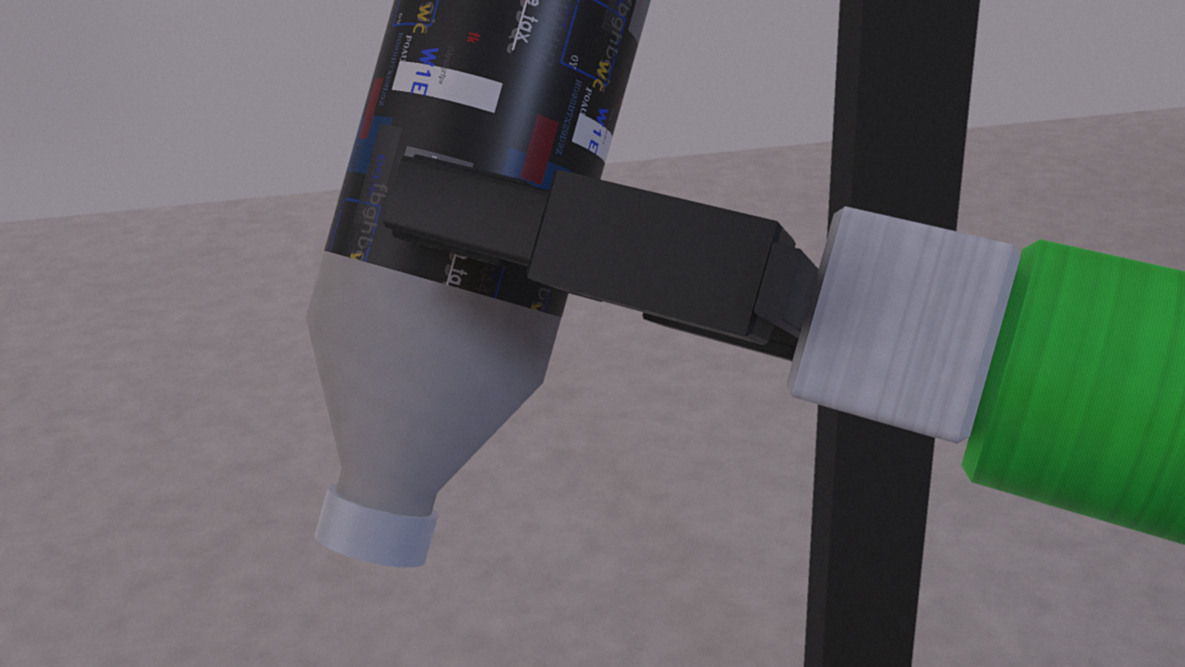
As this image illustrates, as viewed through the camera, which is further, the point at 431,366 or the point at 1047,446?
the point at 431,366

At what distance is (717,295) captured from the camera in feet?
0.733

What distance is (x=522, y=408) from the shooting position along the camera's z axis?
99.27 inches

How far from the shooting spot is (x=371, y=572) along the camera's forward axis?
198.5 centimetres

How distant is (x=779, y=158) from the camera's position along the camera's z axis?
4.267 meters

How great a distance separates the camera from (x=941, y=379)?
0.226 metres

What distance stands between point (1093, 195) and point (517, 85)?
12.725ft

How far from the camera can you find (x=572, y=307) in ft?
9.956

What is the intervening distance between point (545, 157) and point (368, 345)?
6.2 cm

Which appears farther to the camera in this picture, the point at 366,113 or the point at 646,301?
the point at 366,113

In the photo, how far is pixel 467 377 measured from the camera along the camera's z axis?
0.276 m

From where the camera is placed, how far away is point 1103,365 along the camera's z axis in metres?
0.226

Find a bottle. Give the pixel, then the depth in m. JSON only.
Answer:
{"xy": [433, 312], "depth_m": 0.271}

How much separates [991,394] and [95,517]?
7.282ft

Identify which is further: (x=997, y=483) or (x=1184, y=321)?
(x=997, y=483)

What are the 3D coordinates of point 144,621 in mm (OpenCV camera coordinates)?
(-737, 473, 1882)

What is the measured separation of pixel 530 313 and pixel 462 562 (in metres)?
1.778

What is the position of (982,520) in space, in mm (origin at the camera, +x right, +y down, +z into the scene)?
(706, 337, 2068)
